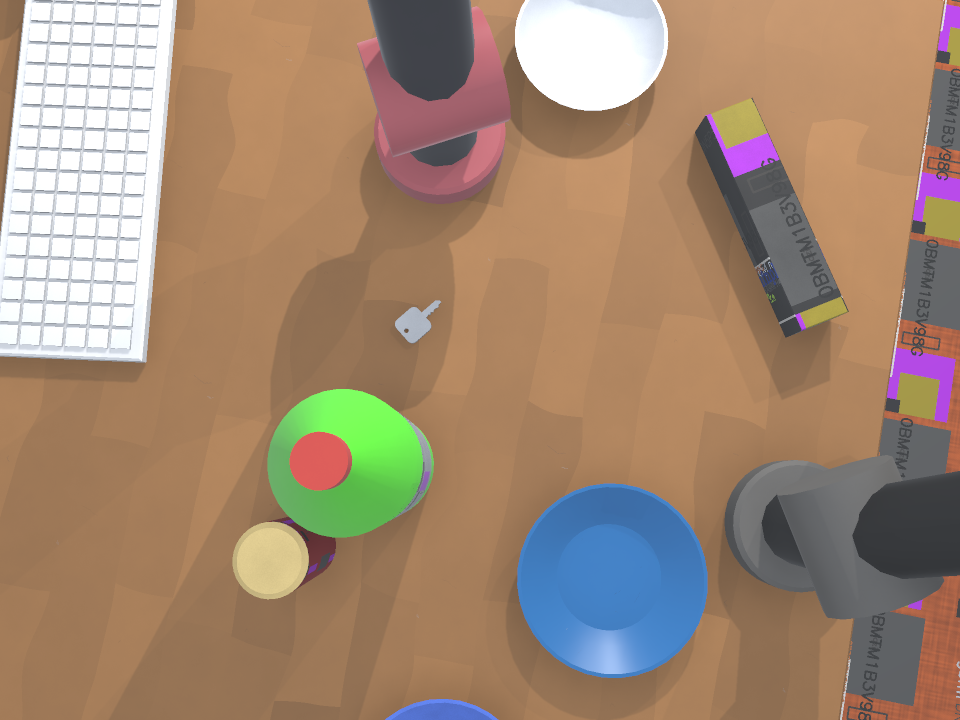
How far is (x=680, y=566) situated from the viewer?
2.510ft

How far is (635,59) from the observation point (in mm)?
822

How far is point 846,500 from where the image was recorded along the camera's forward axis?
599 mm

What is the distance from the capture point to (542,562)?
0.766 metres

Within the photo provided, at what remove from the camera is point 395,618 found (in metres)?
0.772

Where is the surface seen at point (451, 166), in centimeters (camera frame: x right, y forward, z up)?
(-2.4, 78.2, 16.2)

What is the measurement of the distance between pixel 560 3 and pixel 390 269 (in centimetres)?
28.0

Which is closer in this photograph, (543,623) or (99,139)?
(543,623)

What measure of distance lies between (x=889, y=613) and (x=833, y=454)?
0.811m

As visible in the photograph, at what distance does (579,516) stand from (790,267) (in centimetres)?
26.8

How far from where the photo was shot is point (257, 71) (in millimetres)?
828

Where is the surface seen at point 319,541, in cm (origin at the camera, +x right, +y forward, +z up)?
(-12.1, 70.3, -13.7)

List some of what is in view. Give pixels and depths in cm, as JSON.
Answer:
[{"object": "key", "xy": [415, 322], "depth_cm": 79.8}, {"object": "plate", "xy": [612, 580], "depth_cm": 77.2}]

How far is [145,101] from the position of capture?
0.807 meters

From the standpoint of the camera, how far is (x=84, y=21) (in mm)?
816

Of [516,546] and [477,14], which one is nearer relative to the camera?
[477,14]

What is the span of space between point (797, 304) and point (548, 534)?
0.908ft
